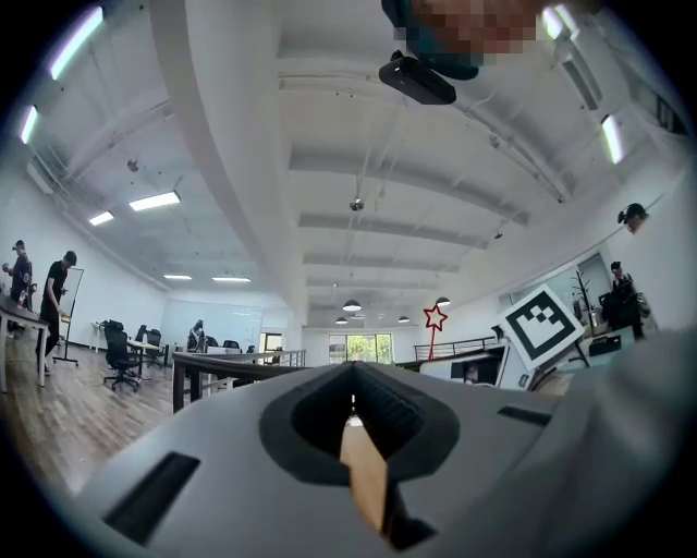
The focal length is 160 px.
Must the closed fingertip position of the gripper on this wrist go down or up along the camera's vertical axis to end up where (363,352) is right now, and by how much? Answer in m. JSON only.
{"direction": "down", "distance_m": 2.827}

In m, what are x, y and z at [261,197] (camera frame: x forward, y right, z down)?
(1.513, -0.917, -0.863)

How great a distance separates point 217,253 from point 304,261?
109.22 inches

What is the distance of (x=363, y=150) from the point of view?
2.081 meters

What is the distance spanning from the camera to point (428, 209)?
323.9 cm

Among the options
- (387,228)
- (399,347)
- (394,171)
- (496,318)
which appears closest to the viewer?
(394,171)

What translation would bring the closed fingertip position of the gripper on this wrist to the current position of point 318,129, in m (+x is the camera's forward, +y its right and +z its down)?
(1.632, -0.419, -2.084)

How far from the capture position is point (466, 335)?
203.93 inches

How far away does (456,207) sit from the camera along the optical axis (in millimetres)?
3074

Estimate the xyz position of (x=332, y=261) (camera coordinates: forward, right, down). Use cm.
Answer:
(496.0, -49.7, -56.6)

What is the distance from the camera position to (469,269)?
5.178 m

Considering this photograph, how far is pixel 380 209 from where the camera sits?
10.819ft

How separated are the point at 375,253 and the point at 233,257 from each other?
14.471ft

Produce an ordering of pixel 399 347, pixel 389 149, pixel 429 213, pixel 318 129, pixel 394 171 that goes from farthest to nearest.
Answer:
pixel 399 347, pixel 429 213, pixel 394 171, pixel 389 149, pixel 318 129

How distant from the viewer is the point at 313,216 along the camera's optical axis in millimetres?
3463

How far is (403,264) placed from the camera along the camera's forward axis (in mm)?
5249

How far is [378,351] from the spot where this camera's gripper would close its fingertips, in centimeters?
689.1

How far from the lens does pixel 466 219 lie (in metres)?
3.397

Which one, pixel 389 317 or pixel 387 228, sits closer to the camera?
pixel 387 228

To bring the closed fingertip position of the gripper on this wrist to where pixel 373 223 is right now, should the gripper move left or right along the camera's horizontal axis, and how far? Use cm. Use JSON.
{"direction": "right", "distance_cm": 55.6}

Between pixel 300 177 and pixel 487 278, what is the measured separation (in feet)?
20.075

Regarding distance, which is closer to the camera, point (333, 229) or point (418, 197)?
point (418, 197)

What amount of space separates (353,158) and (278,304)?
15.332 ft

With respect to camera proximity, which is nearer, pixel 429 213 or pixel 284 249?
pixel 284 249

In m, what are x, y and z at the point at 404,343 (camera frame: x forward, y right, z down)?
(6.275, 2.264, 2.626)

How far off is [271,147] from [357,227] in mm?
2482

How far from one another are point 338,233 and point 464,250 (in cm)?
398.5
